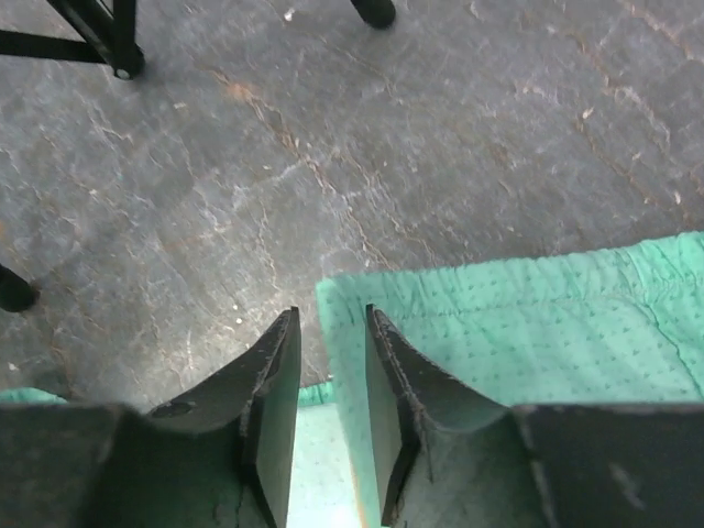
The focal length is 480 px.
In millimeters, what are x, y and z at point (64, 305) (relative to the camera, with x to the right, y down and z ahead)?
(-161, 23, 259)

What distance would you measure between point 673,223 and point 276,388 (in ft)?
0.724

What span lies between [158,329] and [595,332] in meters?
0.214

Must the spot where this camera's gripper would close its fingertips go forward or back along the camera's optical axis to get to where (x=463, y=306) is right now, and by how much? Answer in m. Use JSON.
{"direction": "forward", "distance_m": 0.078}

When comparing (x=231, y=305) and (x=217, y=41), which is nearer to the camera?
(x=231, y=305)

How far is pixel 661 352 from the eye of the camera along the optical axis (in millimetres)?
206

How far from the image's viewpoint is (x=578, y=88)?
0.250 meters

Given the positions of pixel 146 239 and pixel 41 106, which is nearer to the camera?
pixel 146 239

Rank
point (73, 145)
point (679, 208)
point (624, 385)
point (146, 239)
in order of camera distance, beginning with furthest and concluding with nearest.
point (73, 145) → point (146, 239) → point (679, 208) → point (624, 385)

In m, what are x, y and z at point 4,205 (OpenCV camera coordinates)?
(-0.211, -0.036, 0.280)

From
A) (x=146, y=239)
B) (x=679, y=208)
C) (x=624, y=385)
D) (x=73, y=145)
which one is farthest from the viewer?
(x=73, y=145)

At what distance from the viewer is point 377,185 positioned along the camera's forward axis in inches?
9.91

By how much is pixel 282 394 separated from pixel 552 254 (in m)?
0.176

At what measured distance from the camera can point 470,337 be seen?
0.727ft

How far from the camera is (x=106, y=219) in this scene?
0.268 m

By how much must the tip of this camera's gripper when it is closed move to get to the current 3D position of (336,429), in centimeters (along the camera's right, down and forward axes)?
(-0.1, 5.7, 6.4)

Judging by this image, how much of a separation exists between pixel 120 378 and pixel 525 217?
0.734 ft

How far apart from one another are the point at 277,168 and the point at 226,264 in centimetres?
6.0

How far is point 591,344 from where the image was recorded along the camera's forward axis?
213 millimetres

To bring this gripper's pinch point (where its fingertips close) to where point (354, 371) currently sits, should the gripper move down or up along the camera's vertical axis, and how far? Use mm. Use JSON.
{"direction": "down", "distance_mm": 32}

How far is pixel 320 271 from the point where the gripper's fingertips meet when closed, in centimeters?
9.7

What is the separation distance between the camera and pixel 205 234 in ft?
0.846

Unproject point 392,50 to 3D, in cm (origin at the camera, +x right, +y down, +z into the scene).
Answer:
(2.3, -12.1, 27.0)

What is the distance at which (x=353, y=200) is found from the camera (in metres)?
0.251

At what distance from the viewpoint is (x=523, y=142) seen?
0.247m

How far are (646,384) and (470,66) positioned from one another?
0.589ft
